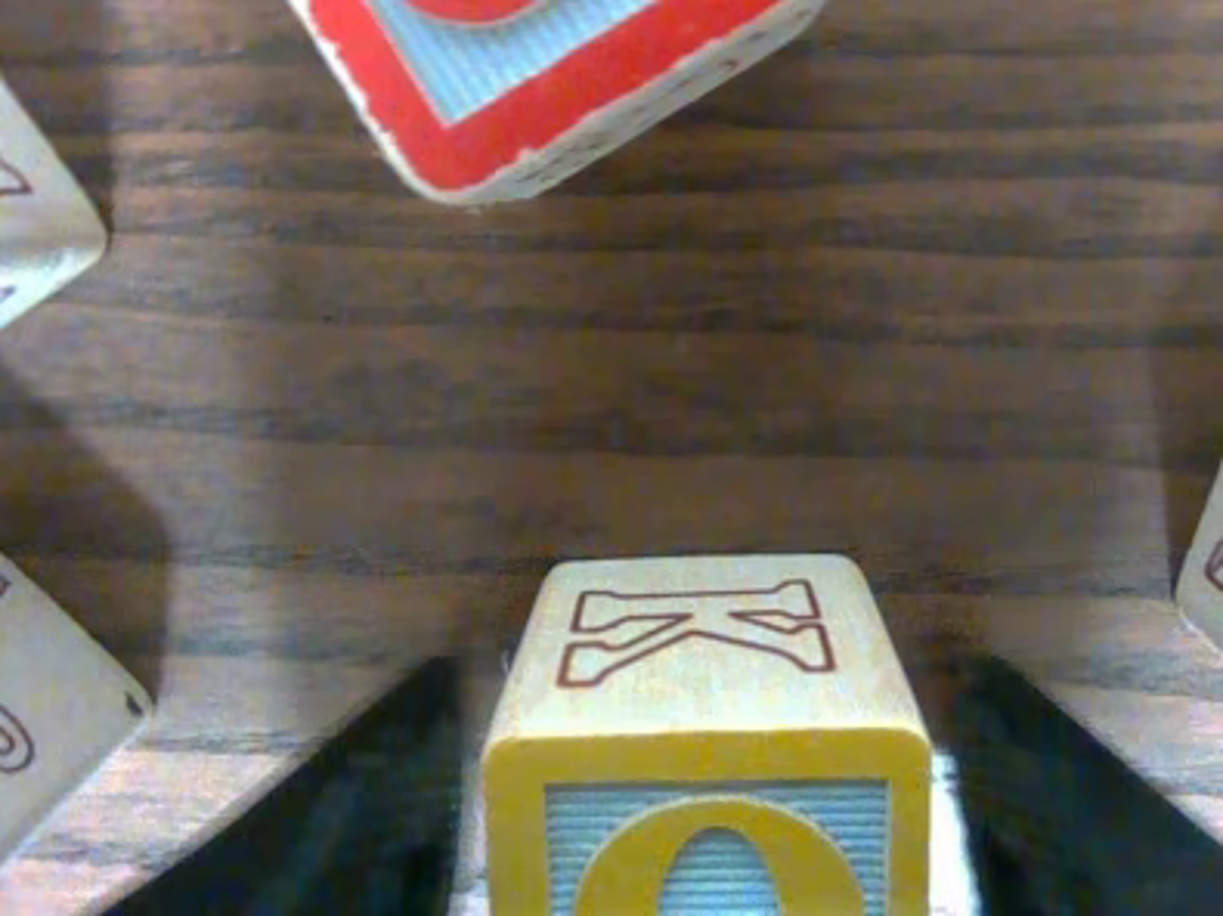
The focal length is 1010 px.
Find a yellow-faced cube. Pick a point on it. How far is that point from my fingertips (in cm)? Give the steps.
Where the fingertips would meet: pixel (690, 715), depth ≈ 9.5 cm
Yellow-faced cube: pixel (704, 765), depth ≈ 6.5 cm
Forward = object depth − fingertip depth = 6.5 − 9.5 = -3.0 cm
Right of the fingertips ≈ 0.1 cm
Down from the fingertips ≈ -0.8 cm
Total distance = √(forward² + right² + down²) = √((-3.0)² + 0.1² + (-0.8)²) = 3.1 cm
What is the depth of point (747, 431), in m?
0.092
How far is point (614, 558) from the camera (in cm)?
9.4
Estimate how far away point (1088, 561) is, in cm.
9.4
